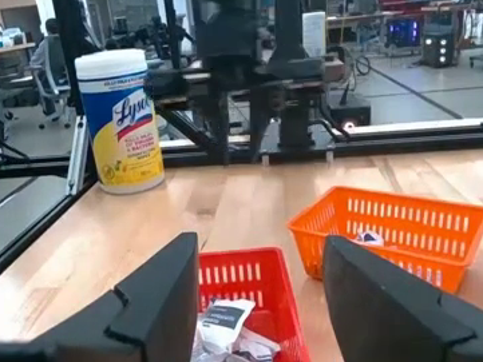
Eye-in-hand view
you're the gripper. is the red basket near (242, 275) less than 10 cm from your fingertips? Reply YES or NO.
NO
